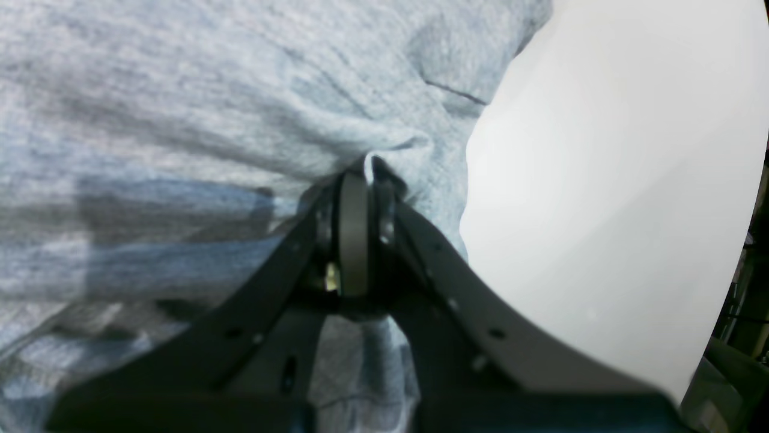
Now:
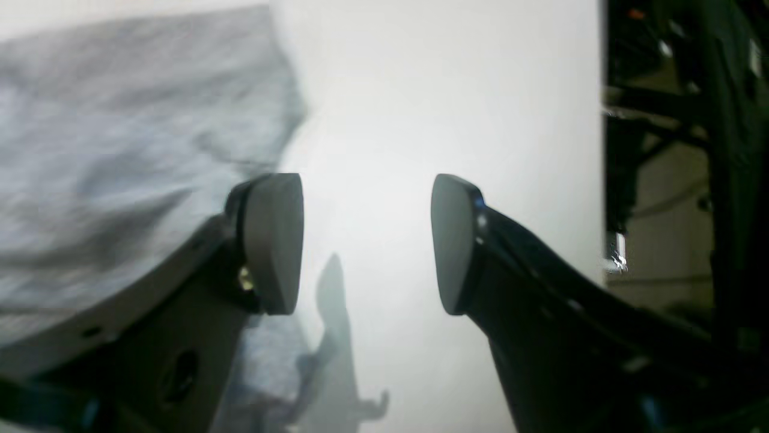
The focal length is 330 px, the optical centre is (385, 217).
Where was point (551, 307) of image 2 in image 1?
on the gripper
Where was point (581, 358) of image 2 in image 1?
on the gripper
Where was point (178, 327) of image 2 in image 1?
on the gripper
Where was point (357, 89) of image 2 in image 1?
out of view
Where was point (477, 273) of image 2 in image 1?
on the gripper
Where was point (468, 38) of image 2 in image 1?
out of view
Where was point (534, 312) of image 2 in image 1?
on the gripper
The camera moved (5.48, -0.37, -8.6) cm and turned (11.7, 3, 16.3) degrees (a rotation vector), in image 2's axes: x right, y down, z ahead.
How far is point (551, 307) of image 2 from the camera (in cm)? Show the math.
Same point in image 1: it moves with the camera, so can't triangulate
Depth by eye ≈ 5.9 cm
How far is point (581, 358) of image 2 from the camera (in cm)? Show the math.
Same point in image 1: it moves with the camera, so can't triangulate
Depth by eye ≈ 5.3 cm
